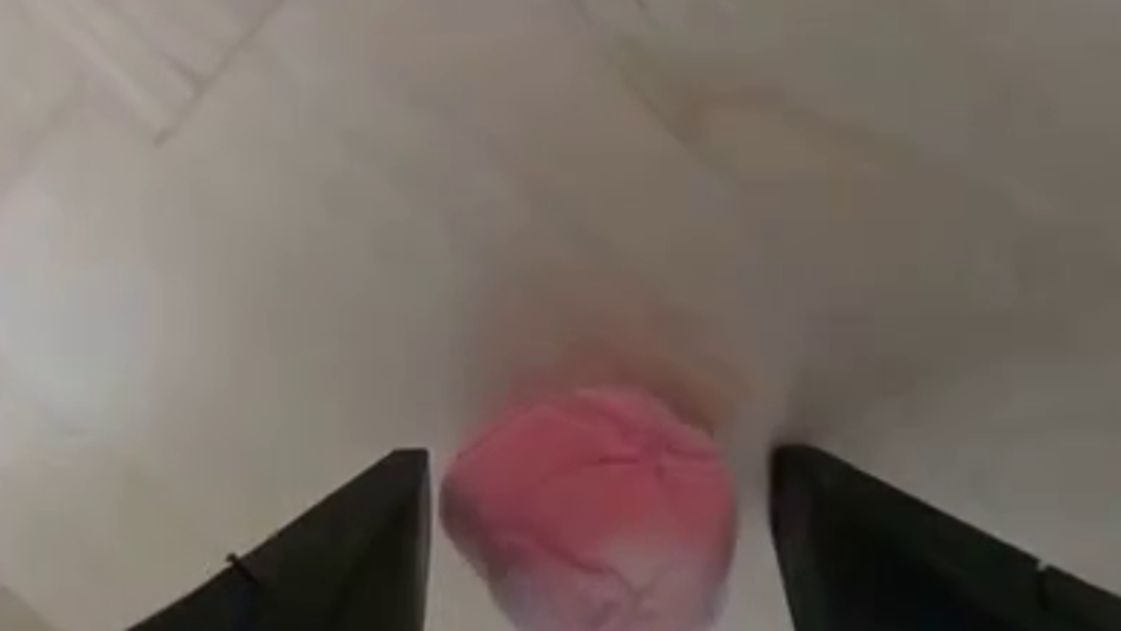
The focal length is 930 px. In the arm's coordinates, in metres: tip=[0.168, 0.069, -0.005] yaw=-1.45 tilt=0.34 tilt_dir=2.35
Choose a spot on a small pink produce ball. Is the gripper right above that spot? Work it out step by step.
Small pink produce ball: at (586, 491)
Where the gripper would land: (601, 484)
Gap right in the picture ≈ 0.000 m
Gap up in the picture ≈ 0.007 m
Picture right, in the arm's axes = (cos(yaw), sin(yaw)) = (cos(-1.45), sin(-1.45)) = (0.121, -0.993)
Picture up, in the arm's axes = (-sin(yaw), cos(yaw)) = (0.993, 0.121)
Move = gap right * picture right + gap up * picture up = 0.000 * (0.121, -0.993) + 0.007 * (0.993, 0.121) = (0.007, 0.001) m
New position = tip + move = (0.168, 0.069) + (0.007, 0.001) = (0.175, 0.070) m
Length of the move = sqrt(0.007^2 + 0.001^2) = 0.007 m
Lined up (within 0.02 m)? 0.007 < 0.02, so yes
